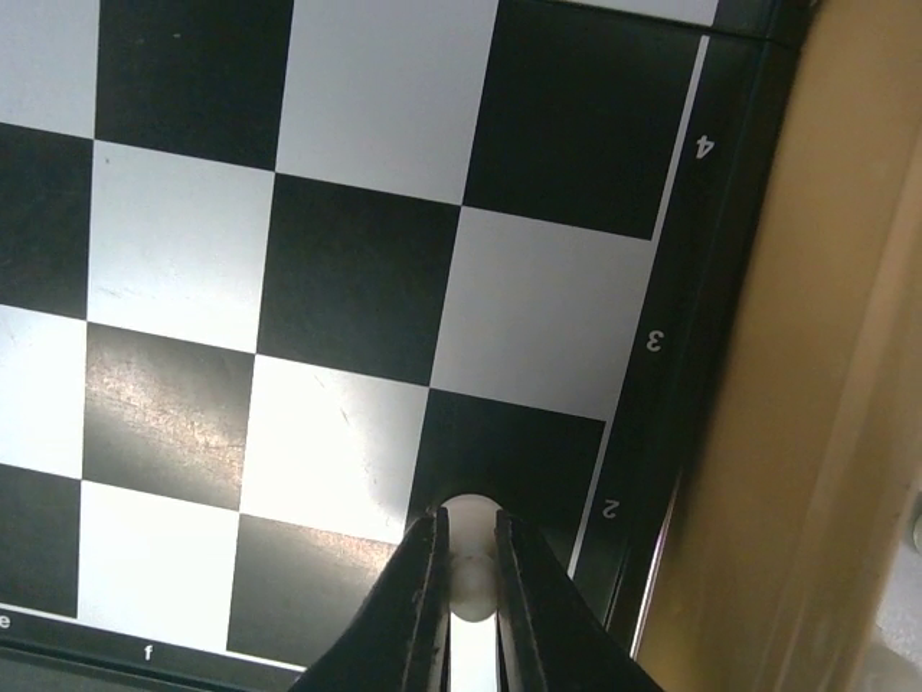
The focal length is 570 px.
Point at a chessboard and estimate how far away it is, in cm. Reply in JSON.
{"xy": [334, 251], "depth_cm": 9.5}
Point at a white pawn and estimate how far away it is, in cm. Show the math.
Pixel: (471, 512)
Edges: (471, 495), (471, 622)
Apparent size = 622 - 495 = 127 px
True size ≈ 2.1 cm
Depth = focal length * true size / apparent size = 570 * 2.1 / 127 = 9.4 cm
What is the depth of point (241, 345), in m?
0.099
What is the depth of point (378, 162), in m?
0.091
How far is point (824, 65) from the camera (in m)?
0.079
